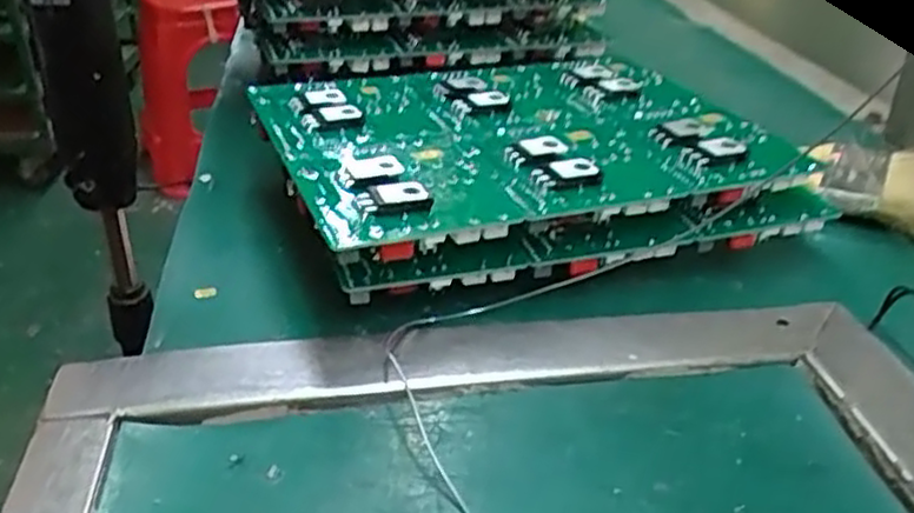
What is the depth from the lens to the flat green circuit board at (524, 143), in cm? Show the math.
Edge pixels: (294, 188), (794, 147)
True span across the line of sight ≈ 23.3 cm
Span in pixels = sqrt((794 - 294)^2 + (188 - 147)^2) = 502 px
Focal length ≈ 830 px
Distance = focal length * true span / span in pixels = 830 * 23.3 / 502 = 38.5 cm
